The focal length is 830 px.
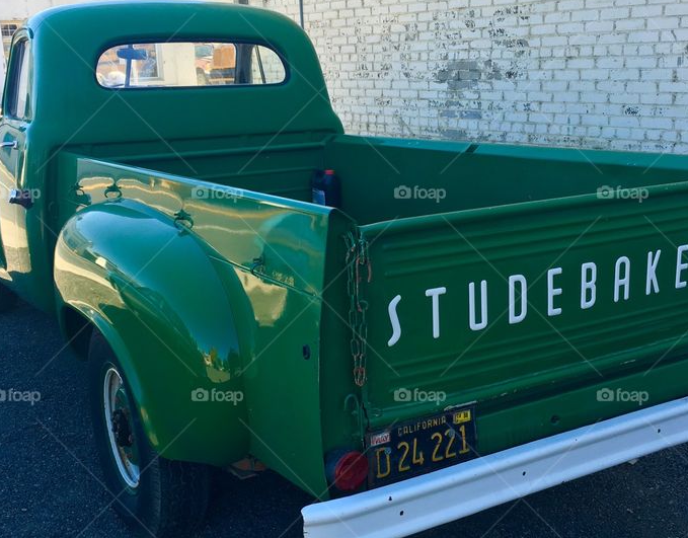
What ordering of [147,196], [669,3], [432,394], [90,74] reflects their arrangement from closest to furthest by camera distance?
[432,394] < [147,196] < [90,74] < [669,3]

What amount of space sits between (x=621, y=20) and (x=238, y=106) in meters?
3.01

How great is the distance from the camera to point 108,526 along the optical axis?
330 cm

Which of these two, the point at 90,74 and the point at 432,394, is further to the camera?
the point at 90,74

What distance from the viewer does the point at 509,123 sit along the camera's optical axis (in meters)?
7.03

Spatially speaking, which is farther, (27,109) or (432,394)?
(27,109)

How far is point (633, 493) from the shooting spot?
3.37 m

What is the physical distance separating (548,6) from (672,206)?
4.10 meters

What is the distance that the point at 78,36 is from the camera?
4374 mm

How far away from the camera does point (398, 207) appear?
4374 millimetres

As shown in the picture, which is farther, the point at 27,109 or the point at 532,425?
the point at 27,109

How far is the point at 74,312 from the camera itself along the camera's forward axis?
3548 mm

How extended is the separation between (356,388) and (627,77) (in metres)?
4.52

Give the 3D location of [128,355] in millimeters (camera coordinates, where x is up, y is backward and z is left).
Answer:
(-280, -2760, 698)

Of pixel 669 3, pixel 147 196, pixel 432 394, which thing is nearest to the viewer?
pixel 432 394

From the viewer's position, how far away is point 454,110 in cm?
758

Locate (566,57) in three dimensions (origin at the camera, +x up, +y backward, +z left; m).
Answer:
(1.66, -6.42, -1.74)

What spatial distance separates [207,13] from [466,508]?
3.39 m

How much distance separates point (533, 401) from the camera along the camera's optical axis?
8.77ft

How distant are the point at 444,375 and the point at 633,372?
824mm

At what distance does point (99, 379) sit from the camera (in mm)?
3293

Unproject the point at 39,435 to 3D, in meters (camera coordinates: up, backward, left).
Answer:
(-0.80, -4.10, 1.46)

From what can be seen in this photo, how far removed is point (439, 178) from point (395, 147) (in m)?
0.38
